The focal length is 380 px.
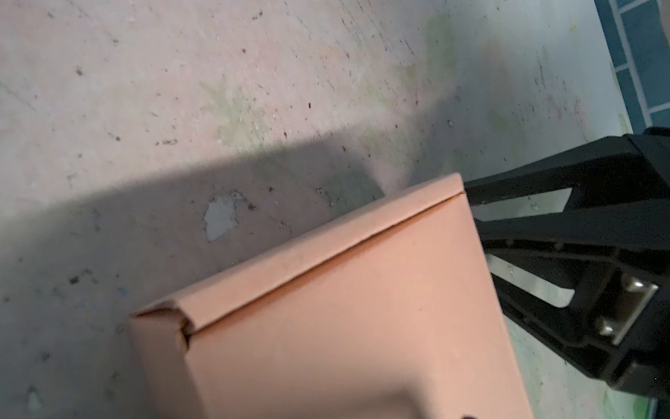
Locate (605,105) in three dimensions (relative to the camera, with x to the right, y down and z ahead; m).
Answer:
(0.290, -0.104, 0.432)

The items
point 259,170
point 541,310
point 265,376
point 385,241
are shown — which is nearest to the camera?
point 265,376

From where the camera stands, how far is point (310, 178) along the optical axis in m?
0.143

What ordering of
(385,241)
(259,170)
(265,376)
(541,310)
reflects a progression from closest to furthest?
(265,376) → (385,241) → (259,170) → (541,310)

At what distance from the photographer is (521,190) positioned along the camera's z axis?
6.60 inches

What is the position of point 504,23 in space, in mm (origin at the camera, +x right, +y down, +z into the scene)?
(123, -126, 289)

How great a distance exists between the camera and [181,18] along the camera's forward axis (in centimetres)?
12.0

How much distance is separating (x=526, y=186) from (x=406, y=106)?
6.5cm

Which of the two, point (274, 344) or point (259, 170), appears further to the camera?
point (259, 170)

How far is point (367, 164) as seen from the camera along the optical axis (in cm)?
16.6

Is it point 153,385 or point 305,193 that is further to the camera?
point 305,193

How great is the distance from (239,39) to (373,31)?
0.077 m

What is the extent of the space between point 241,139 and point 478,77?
0.181m

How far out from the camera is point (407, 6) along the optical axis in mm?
208

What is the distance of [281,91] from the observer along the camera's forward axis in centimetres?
14.2

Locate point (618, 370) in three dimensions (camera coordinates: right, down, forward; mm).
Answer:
(103, 54, 144)

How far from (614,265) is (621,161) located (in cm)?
5.0

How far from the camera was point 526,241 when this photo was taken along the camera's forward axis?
14.2cm

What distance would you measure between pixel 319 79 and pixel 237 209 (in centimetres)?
6.5

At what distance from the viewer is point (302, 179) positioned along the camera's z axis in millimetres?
141

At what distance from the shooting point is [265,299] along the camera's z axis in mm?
76

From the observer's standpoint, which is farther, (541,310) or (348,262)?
(541,310)

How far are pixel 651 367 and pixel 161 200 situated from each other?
6.71 inches
